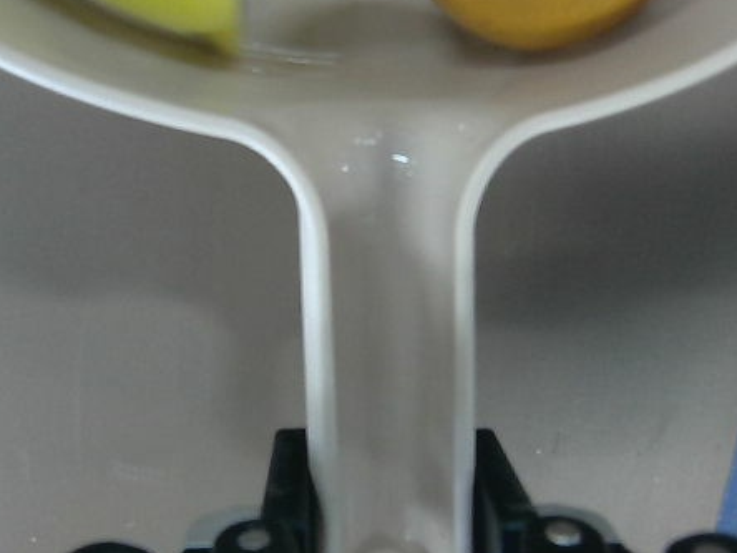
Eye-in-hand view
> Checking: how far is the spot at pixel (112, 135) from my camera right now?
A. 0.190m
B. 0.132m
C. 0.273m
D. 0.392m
A
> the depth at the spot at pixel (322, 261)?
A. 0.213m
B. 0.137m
B
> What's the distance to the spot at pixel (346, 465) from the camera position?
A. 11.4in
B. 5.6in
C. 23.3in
B
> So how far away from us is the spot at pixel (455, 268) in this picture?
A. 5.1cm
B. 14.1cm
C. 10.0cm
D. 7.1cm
B
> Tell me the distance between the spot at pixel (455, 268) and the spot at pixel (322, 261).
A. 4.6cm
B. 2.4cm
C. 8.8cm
B
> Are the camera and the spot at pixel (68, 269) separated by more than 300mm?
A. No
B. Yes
A
